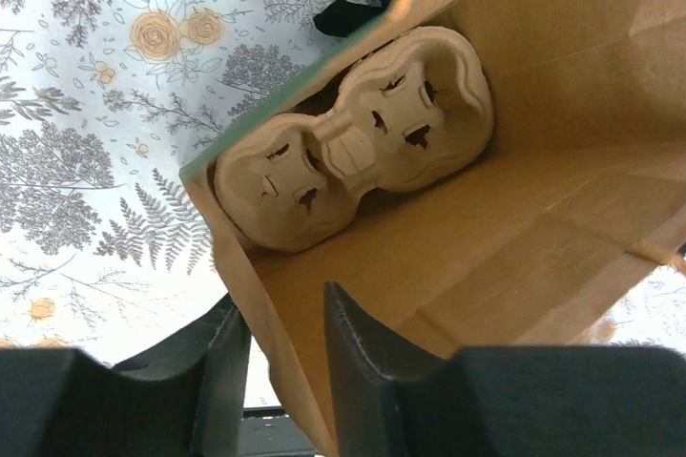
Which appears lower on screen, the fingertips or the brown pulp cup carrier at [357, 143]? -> the fingertips
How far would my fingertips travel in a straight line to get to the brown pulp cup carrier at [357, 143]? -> 186 mm
